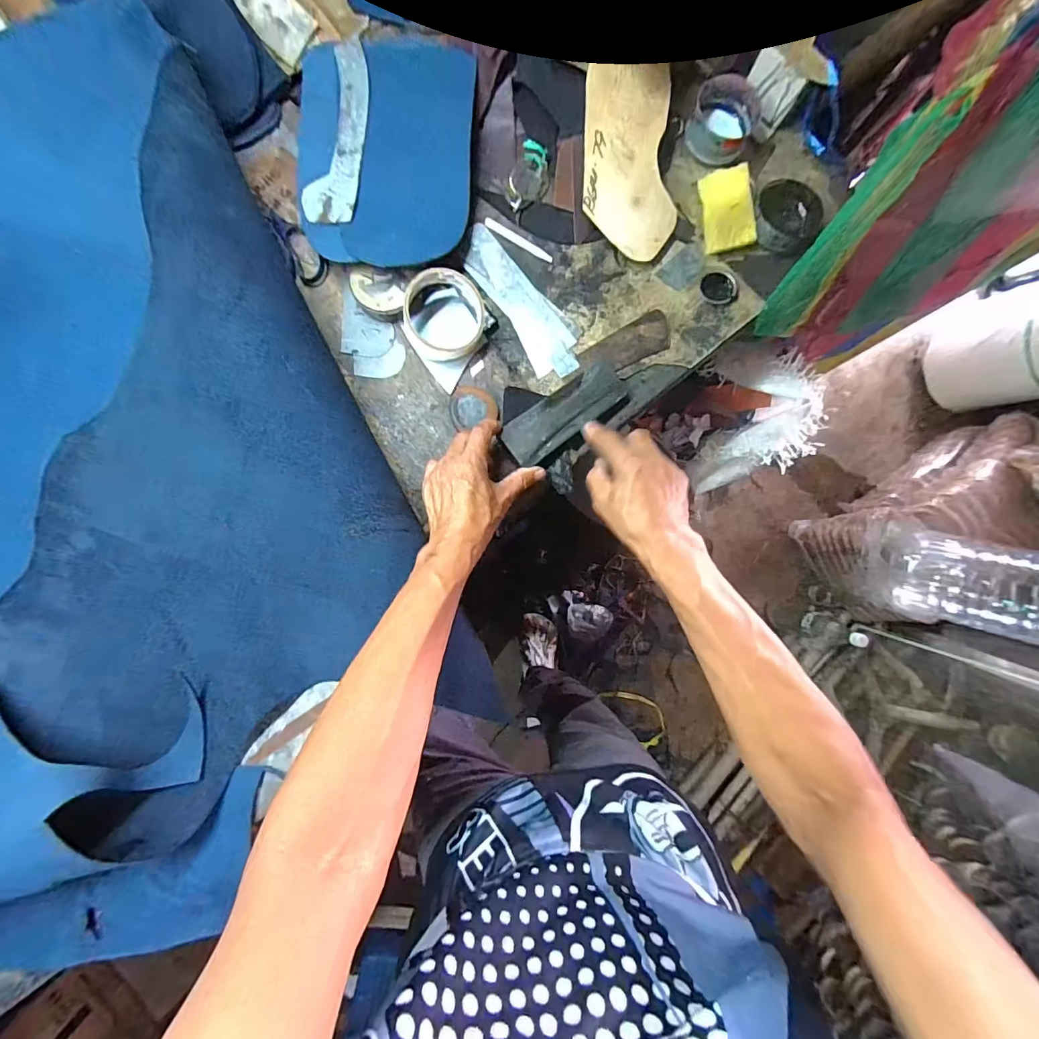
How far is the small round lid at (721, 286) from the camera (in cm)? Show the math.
Edges: (699, 288), (738, 288)
Physical size ~ 4.6 cm
Size in the image = 738 - 699 = 39 px
Focal length ~ 450 px
Distance from the camera = focal length * physical size / size in the image = 450 * 4.6 / 39 = 53.1 cm
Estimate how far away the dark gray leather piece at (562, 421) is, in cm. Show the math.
Edges: (509, 454), (620, 378)
Physical size ~ 14.6 cm
Size in the image = sqrt((620 - 509)**2 + (454 - 378)**2) = 135 px
Distance from the camera = focal length * physical size / size in the image = 450 * 14.6 / 135 = 48.7 cm
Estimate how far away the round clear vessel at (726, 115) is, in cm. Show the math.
Edges: (741, 76), (703, 165)
Physical size ~ 11.3 cm
Size in the image = sqrt((741 - 703)**2 + (165 - 76)**2) = 97 px
Distance from the camera = focal length * physical size / size in the image = 450 * 11.3 / 97 = 52.4 cm
